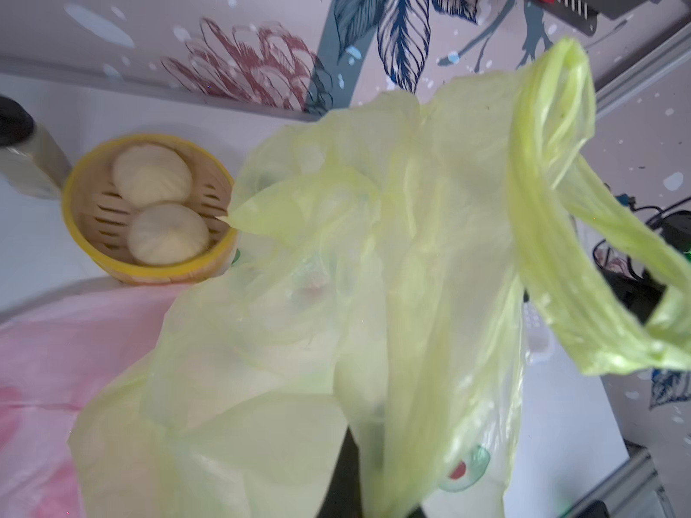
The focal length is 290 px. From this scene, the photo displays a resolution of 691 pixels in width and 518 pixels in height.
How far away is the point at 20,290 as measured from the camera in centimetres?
32.1

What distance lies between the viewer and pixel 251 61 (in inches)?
18.25

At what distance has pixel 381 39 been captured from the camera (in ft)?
1.547

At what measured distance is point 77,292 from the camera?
336 mm

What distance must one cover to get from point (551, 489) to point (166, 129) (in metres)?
0.827

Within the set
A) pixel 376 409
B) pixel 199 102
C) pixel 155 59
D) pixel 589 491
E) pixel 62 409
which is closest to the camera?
pixel 376 409

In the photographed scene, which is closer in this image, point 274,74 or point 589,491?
point 274,74

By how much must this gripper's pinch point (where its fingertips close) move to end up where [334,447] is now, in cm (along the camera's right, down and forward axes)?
(-1.3, 5.5, 7.8)

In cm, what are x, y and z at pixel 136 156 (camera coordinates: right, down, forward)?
(-22.8, -10.6, 33.6)

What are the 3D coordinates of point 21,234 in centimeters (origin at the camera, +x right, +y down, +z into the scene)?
(-34.4, -2.5, 33.5)

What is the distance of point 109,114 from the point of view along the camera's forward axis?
408 millimetres

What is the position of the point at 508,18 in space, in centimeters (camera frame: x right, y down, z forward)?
(28.3, -38.8, 47.4)

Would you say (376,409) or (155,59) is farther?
(155,59)

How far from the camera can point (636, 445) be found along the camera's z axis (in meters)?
0.632

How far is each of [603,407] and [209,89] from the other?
977mm

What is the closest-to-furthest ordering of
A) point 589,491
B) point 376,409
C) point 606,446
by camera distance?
1. point 376,409
2. point 589,491
3. point 606,446

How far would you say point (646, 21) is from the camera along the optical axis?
1.672ft

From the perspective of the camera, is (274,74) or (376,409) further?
(274,74)

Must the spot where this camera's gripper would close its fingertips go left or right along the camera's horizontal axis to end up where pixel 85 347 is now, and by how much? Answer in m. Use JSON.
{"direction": "left", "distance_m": 0.263}

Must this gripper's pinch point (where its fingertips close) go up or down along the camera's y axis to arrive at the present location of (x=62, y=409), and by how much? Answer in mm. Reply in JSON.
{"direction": "down", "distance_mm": 85}

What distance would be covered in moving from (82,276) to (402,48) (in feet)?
1.808

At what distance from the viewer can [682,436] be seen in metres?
0.565

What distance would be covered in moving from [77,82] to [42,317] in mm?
311

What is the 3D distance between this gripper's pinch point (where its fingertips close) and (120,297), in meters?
0.338

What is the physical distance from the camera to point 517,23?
48.3 cm

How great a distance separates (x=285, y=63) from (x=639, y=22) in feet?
2.221

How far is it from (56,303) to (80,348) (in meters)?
0.050
